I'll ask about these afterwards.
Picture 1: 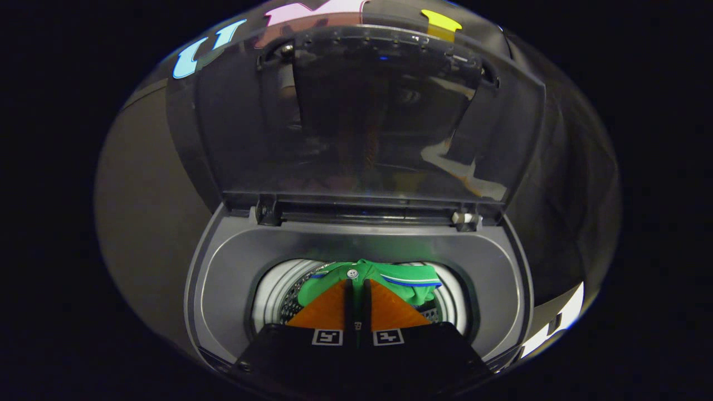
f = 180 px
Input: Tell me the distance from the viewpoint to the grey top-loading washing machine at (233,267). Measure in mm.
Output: 170
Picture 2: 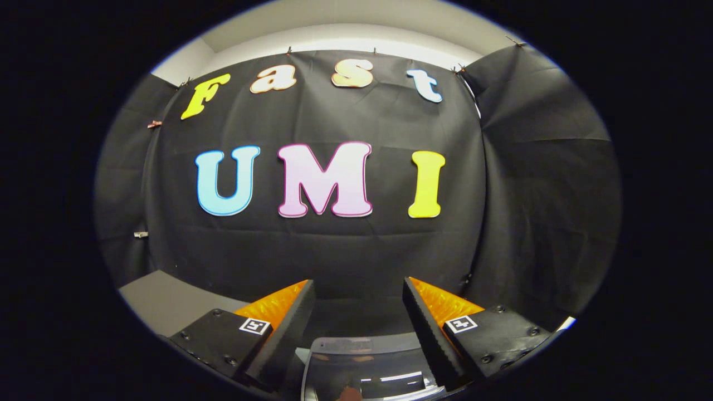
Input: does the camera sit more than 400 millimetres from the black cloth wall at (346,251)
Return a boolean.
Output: true
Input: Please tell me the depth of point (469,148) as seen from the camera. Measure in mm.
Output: 721
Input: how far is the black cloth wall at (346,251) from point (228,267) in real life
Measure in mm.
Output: 496
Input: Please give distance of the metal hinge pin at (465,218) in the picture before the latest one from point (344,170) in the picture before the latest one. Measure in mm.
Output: 150
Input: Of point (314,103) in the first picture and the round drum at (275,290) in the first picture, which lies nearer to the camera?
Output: point (314,103) in the first picture
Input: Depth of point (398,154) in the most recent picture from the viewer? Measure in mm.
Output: 663
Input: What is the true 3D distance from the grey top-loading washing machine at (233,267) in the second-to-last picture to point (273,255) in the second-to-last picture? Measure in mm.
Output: 56
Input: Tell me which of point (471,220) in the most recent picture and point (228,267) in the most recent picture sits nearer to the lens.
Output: point (228,267) in the most recent picture
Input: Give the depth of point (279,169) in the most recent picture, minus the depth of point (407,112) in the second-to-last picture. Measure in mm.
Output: 459
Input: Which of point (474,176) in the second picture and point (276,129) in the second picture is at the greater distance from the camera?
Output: point (474,176) in the second picture
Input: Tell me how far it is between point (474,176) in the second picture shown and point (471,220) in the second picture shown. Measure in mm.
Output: 235
